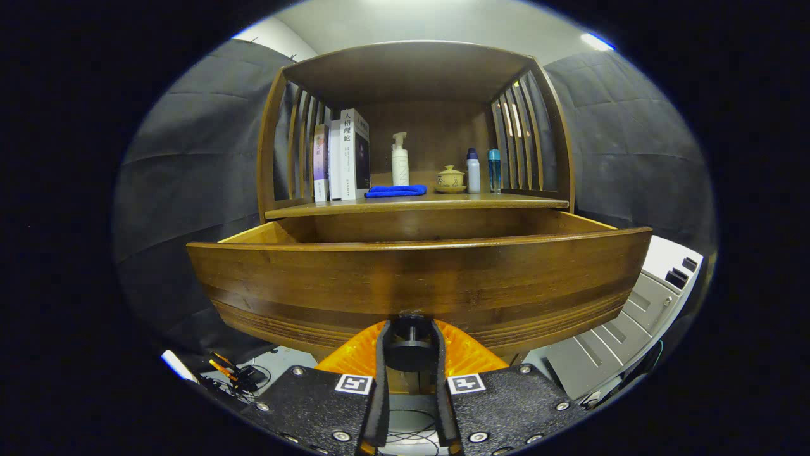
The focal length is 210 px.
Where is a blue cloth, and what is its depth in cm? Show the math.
Pixel: (400, 190)
Opposite edges: (366, 192), (425, 189)
Size in the image = √((425 - 366)² + (192 - 189)²) = 59 px
Real size ≈ 14.7 cm
Depth = focal length × real size / size in the image = 210 × 14.7 / 59 = 52.3 cm
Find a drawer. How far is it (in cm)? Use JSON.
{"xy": [521, 274], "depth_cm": 13.9}
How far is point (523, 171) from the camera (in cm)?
45.7
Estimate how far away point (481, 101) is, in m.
0.526
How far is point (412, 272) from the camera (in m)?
0.140
